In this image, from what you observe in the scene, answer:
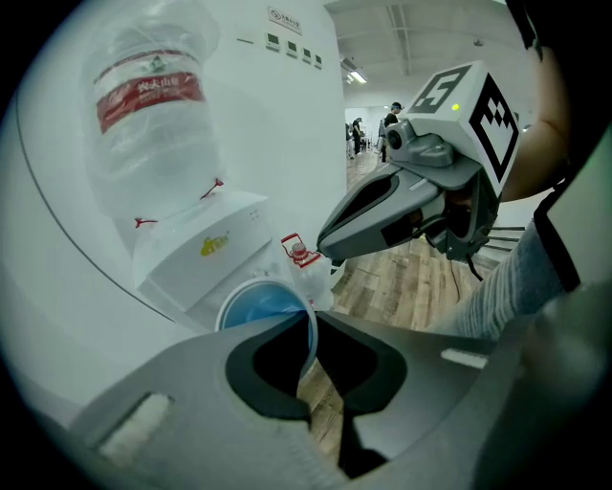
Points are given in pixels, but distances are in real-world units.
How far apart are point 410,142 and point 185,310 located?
1.249 feet

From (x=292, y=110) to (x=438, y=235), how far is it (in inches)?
32.91

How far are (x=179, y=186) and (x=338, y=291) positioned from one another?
105.1cm

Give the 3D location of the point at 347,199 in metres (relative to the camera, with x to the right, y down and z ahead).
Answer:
(0.037, -0.042, 0.135)

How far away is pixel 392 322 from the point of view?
2.572ft

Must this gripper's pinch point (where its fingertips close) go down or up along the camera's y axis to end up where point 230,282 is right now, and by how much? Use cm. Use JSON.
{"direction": "down", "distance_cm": 4.3}

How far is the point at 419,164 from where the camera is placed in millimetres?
84

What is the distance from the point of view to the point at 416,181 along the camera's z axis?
0.083 meters

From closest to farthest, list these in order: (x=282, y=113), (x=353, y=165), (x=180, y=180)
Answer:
(x=180, y=180) → (x=282, y=113) → (x=353, y=165)

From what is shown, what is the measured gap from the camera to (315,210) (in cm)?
102.8

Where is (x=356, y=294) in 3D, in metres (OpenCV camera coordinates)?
(0.341, 0.378, 0.988)

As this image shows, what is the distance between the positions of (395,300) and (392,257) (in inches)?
17.41

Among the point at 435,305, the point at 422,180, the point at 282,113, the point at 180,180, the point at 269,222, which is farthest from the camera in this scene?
the point at 435,305

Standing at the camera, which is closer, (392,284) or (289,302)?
(289,302)

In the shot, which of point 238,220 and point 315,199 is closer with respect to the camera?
point 238,220

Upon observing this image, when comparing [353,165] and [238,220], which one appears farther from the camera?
[353,165]

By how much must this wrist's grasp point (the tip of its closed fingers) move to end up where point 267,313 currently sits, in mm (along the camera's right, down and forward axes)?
(-46, 11, 11)

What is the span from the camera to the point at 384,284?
3.310 ft

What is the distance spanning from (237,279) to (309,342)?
0.294 meters

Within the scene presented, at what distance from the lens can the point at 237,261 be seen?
0.908 ft

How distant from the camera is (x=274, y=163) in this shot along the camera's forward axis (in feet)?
2.006

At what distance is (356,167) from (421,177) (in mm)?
4260

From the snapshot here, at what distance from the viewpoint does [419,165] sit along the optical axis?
0.084 meters

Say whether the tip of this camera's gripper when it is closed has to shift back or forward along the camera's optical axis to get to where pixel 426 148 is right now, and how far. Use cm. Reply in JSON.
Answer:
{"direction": "back", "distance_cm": 3.6}

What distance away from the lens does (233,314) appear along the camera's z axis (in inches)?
4.39

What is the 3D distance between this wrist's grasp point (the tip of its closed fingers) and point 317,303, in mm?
761

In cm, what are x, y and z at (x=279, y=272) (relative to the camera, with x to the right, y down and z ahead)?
(-9.2, 9.3, 43.8)
